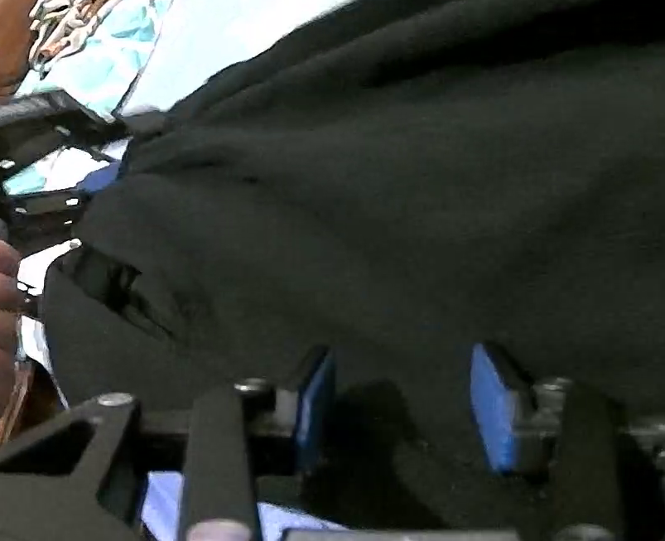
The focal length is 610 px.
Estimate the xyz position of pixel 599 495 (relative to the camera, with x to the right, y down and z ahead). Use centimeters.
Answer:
(2.9, 2.6, 6.2)

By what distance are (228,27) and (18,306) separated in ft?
1.104

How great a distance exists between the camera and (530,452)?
0.290 feet

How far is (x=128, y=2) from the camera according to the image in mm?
785

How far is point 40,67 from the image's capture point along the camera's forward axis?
81.0cm

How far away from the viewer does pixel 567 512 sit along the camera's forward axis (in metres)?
0.060

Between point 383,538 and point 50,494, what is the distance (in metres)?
0.038

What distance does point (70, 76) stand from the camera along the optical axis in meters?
0.746

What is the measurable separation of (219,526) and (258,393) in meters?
0.041

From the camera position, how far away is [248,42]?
43.3 centimetres

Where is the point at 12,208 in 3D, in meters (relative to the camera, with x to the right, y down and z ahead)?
(-0.165, -0.028, 0.287)

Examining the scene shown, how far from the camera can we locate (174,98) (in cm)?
55.2

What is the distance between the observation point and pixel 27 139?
266 mm

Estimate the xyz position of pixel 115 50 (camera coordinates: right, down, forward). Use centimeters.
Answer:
(-30.1, -28.8, 76.7)

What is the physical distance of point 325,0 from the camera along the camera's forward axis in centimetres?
34.8
